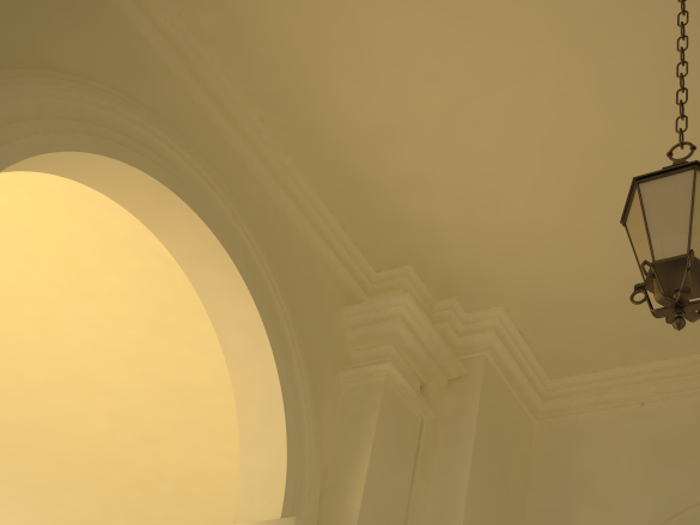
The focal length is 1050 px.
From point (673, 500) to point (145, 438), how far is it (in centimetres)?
552

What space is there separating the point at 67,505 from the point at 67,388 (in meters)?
2.69

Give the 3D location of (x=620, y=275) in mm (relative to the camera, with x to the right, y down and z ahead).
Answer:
(1926, 99, 7538)

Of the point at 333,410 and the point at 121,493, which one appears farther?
the point at 121,493

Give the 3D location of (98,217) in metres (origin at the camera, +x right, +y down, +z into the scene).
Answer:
(-1.93, -0.33, 8.23)

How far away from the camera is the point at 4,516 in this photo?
1280cm

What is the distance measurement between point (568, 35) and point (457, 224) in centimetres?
168

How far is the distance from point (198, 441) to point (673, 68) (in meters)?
6.22

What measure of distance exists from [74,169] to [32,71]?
0.60m

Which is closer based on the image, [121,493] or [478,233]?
[478,233]

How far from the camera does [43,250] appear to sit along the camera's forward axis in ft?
28.4

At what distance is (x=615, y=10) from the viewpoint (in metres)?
6.02

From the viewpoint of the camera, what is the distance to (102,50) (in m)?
6.07

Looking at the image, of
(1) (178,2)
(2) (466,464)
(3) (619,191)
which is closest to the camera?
(1) (178,2)

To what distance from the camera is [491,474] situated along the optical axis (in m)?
7.67

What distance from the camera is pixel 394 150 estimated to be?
705 centimetres

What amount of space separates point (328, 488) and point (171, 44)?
2943 millimetres

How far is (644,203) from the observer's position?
4280 millimetres

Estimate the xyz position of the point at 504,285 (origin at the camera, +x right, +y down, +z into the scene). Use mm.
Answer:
(1142, 173, 7829)

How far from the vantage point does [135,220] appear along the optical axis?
8185 mm

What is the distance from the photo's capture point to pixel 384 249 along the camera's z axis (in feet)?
25.5

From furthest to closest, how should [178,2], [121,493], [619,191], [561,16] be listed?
[121,493]
[619,191]
[178,2]
[561,16]

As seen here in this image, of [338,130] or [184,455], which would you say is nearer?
[338,130]
